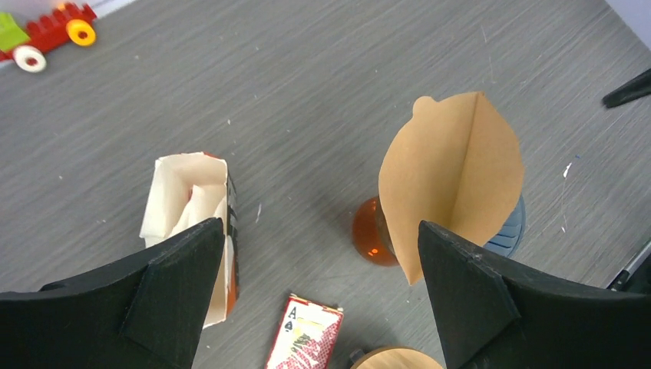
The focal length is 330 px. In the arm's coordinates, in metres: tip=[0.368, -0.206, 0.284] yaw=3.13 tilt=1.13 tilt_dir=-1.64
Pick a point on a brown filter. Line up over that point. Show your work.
Brown filter: at (453, 168)
Where the gripper would land: (294, 255)
Gap right in the picture: about 0.097 m
Gap up in the picture: about 0.049 m
Picture right, in the arm's axes = (cos(yaw), sin(yaw)) = (cos(3.13), sin(3.13)) = (-1.000, 0.012)
Picture up, in the arm's axes = (-sin(yaw), cos(yaw)) = (-0.012, -1.000)
Move = gap right * picture right + gap up * picture up = 0.097 * (-1.000, 0.012) + 0.049 * (-0.012, -1.000) = (-0.098, -0.048) m
Goal = tip + move = (0.368, -0.206) + (-0.098, -0.048) = (0.270, -0.254) m
Distance to move = sqrt((-0.098)^2 + (-0.048)^2) = 0.109 m
Lined up before moving (within 0.02 m)? 0.109 >= 0.02, so no
